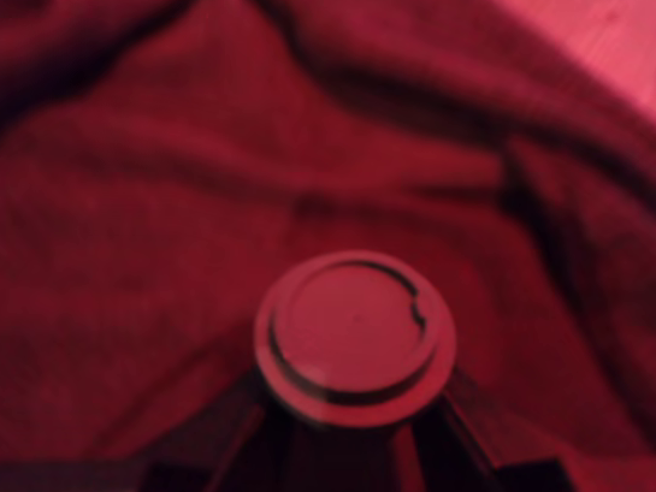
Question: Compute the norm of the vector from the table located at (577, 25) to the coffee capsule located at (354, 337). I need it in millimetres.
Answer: About 280 mm

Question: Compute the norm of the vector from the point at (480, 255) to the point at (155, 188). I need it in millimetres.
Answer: About 106 mm

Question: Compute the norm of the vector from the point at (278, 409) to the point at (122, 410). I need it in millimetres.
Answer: About 50 mm

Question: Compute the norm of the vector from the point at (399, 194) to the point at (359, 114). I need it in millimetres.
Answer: About 39 mm

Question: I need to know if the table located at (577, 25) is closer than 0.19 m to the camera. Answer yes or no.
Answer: No

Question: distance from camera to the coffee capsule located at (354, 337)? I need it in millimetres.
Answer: About 94 mm

